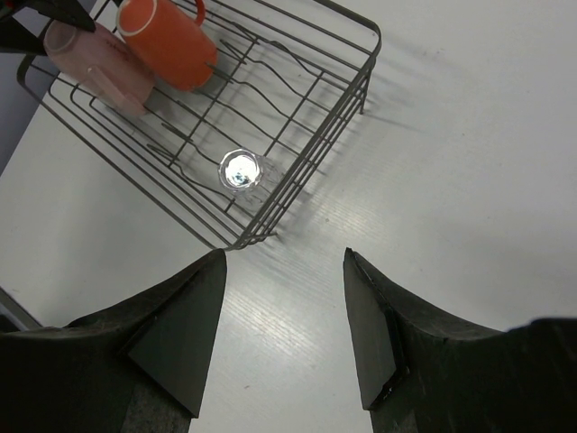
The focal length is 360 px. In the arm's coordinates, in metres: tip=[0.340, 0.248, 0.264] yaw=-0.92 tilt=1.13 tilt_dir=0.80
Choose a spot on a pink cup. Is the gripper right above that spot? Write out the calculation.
Pink cup: at (96, 59)
Going straight down, the gripper lands at: (366, 282)
Gap right in the picture ≈ -0.288 m
Gap up in the picture ≈ 0.259 m
Picture right, in the arm's axes = (cos(yaw), sin(yaw)) = (cos(-0.92), sin(-0.92)) = (0.606, -0.796)
Picture up, in the arm's axes = (-sin(yaw), cos(yaw)) = (0.796, 0.606)
Move = gap right · picture right + gap up · picture up = -0.288 · (0.606, -0.796) + 0.259 · (0.796, 0.606) = (0.032, 0.386) m
Goal = tip + move = (0.340, 0.248) + (0.032, 0.386) = (0.372, 0.634) m
Distance to move = √(0.032² + 0.386²) = 0.387 m
Lined up (within 0.02 m)? 0.387 ≥ 0.02, so no
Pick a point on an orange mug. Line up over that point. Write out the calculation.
Orange mug: at (169, 40)
Going straight down, the gripper lands at: (366, 282)
Gap right in the picture ≈ -0.195 m
Gap up in the picture ≈ 0.269 m
Picture right, in the arm's axes = (cos(yaw), sin(yaw)) = (cos(-0.92), sin(-0.92)) = (0.606, -0.796)
Picture up, in the arm's axes = (-sin(yaw), cos(yaw)) = (0.796, 0.606)
Move = gap right · picture right + gap up · picture up = -0.195 · (0.606, -0.796) + 0.269 · (0.796, 0.606) = (0.096, 0.318) m
Goal = tip + move = (0.340, 0.248) + (0.096, 0.318) = (0.436, 0.566) m
Distance to move = √(0.096² + 0.318²) = 0.332 m
Lined up to begin with (within 0.02 m)? 0.332 ≥ 0.02, so no
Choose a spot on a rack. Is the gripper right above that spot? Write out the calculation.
Rack: at (287, 86)
Going straight down, the gripper lands at: (366, 282)
Gap right in the picture ≈ -0.089 m
Gap up in the picture ≈ 0.250 m
Picture right, in the arm's axes = (cos(yaw), sin(yaw)) = (cos(-0.92), sin(-0.92)) = (0.606, -0.796)
Picture up, in the arm's axes = (-sin(yaw), cos(yaw)) = (0.796, 0.606)
Move = gap right · picture right + gap up · picture up = -0.089 · (0.606, -0.796) + 0.250 · (0.796, 0.606) = (0.145, 0.222) m
Goal = tip + move = (0.340, 0.248) + (0.145, 0.222) = (0.485, 0.470) m
Distance to move = √(0.145² + 0.222²) = 0.265 m
Lined up (within 0.02 m)? 0.265 ≥ 0.02, so no
